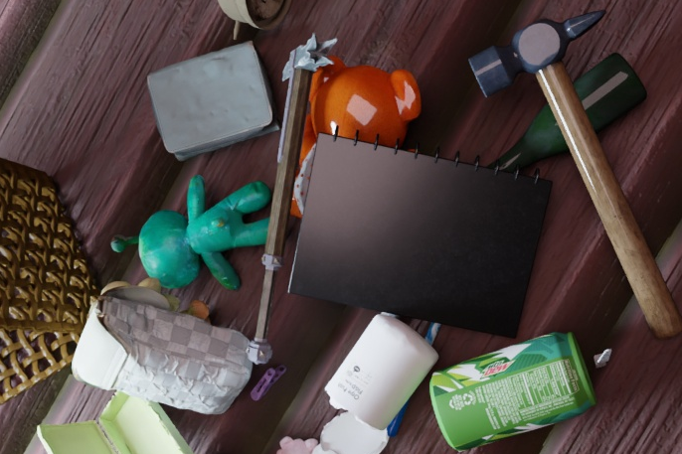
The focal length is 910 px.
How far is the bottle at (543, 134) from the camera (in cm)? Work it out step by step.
Edges: (497, 168), (634, 70)
Actual size ≈ 16.6 cm
Size in the image = √((634 − 497)² + (168 − 70)²) = 168 px
Distance from the camera = focal length × actual size ÷ size in the image = 910 × 16.6 ÷ 168 = 89.9 cm
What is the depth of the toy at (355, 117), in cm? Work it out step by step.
Edges: (329, 57), (302, 214)
Actual size ≈ 16.4 cm
Size in the image = √((329 − 302)² + (214 − 57)²) = 159 px
Distance from the camera = focal length × actual size ÷ size in the image = 910 × 16.4 ÷ 159 = 93.9 cm
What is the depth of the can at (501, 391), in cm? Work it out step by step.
Edges: (435, 417), (586, 368)
Actual size ≈ 15.3 cm
Size in the image = √((586 − 435)² + (417 − 368)²) = 159 px
Distance from the camera = focal length × actual size ÷ size in the image = 910 × 15.3 ÷ 159 = 87.6 cm
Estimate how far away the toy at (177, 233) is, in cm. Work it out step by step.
Edges: (111, 241), (266, 241)
Actual size ≈ 16.7 cm
Size in the image = 266 − 111 = 155 px
Distance from the camera = focal length × actual size ÷ size in the image = 910 × 16.7 ÷ 155 = 98.0 cm
